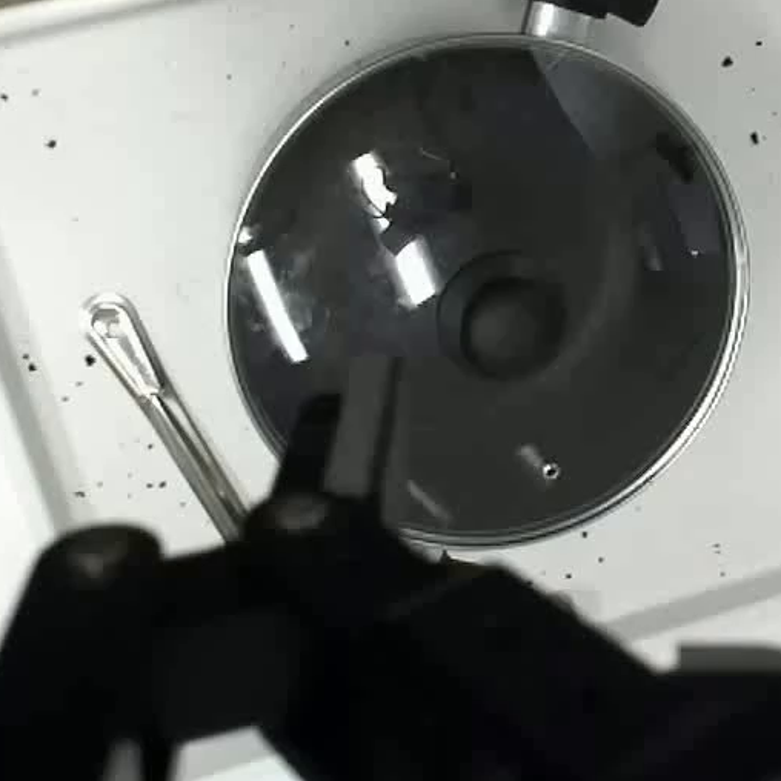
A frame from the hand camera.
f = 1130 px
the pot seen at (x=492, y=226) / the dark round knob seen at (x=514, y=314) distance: 54 mm
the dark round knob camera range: 522 mm
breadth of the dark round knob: 48 mm
